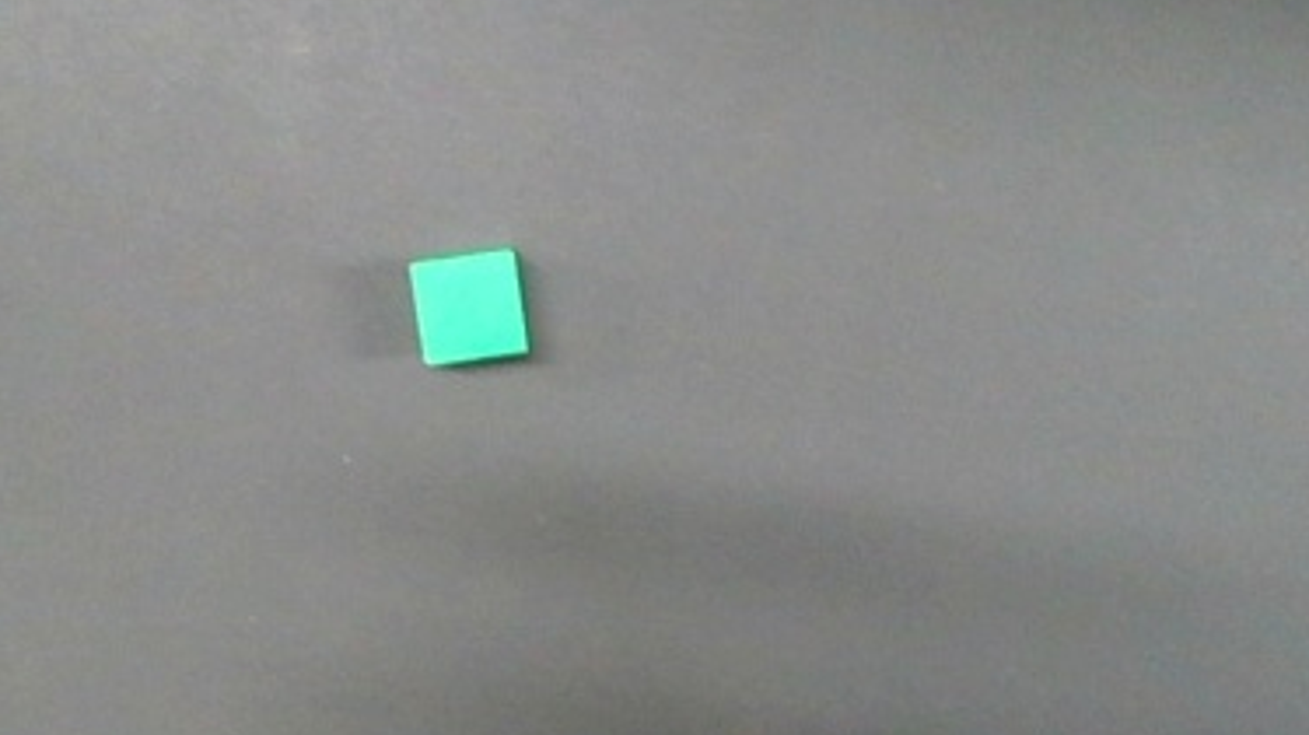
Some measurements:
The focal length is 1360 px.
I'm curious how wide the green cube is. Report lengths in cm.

Approximately 3.7 centimeters

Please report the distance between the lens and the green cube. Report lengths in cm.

Approximately 47.8 centimeters

